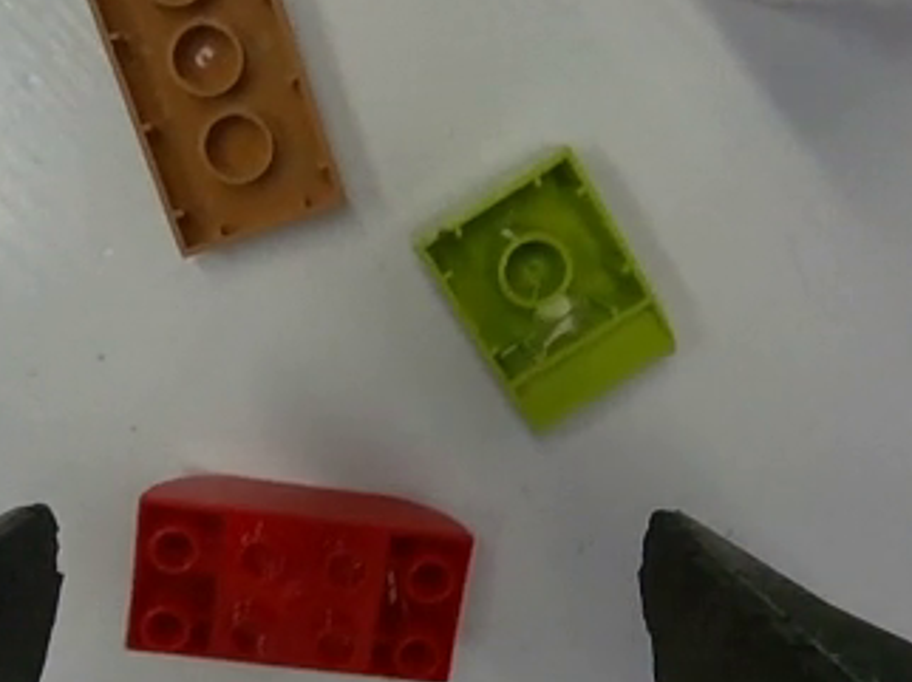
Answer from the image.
If the arms must not cross, with one working from the image's left and the other from its right, which object goes to the left arm, the lime brick at (x=548, y=284) or the red brick at (x=298, y=575)? -> The red brick
Would the NumPy slice img[:, :img.shape[1] // 2] include the red brick at (x=298, y=575)? -> Yes
